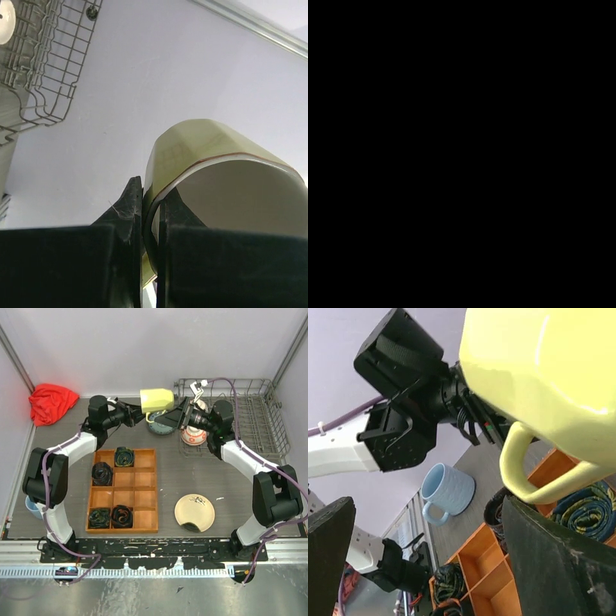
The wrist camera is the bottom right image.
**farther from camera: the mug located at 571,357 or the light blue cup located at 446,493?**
the light blue cup

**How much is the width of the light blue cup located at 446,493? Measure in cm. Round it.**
roughly 12 cm

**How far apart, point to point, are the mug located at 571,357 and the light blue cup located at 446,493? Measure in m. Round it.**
roughly 0.57 m

